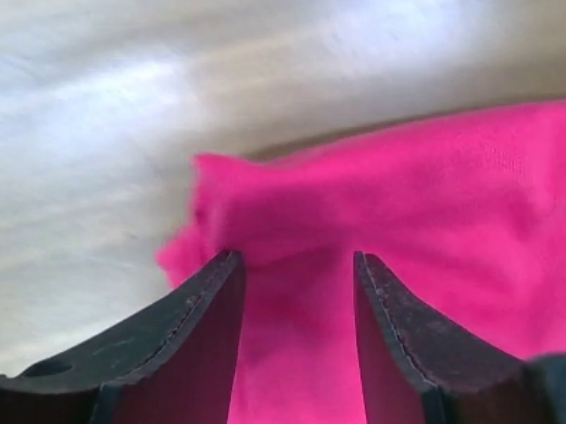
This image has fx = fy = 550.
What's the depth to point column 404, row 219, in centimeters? Depth: 17.0 cm.
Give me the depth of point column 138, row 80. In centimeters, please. Maybe 17.1 cm.
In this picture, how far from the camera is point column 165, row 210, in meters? 0.181 m, roughly.
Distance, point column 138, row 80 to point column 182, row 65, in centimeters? Around 1.4 cm.
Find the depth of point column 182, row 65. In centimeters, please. The depth is 17.0 cm.
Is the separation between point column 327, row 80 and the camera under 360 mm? Yes
